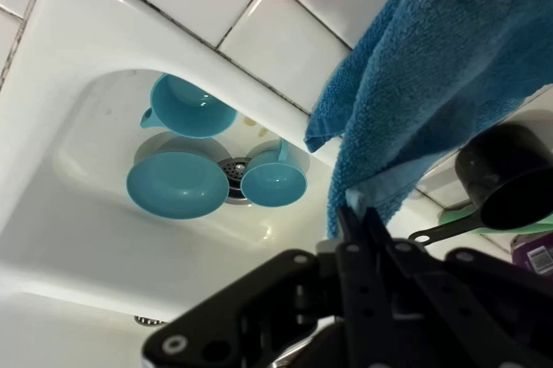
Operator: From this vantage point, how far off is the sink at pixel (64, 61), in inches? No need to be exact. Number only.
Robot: 9
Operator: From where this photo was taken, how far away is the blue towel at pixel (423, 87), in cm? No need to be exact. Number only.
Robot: 18
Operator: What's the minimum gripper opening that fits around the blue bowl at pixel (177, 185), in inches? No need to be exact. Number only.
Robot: 6
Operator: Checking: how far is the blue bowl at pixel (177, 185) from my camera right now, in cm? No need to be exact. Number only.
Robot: 57
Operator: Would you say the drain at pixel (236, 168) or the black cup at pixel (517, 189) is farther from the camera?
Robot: drain
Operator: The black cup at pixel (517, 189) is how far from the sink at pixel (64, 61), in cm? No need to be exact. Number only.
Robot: 35
